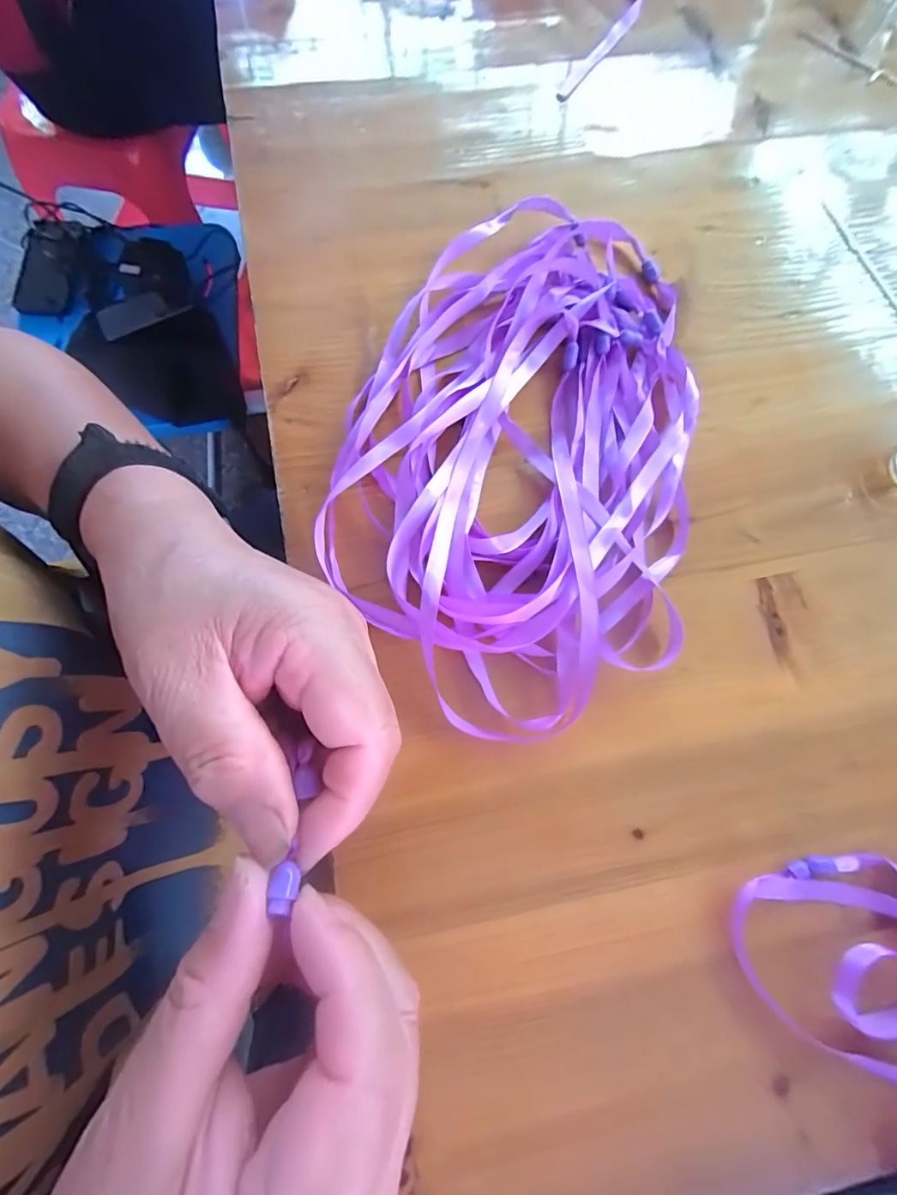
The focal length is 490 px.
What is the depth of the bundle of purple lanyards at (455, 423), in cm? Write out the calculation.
Edges: (509, 206), (509, 742)
Physical size ≈ 31.2 cm
Size in the image = 742 - 206 = 536 px
Depth = focal length × physical size / size in the image = 490 × 31.2 / 536 = 28.5 cm
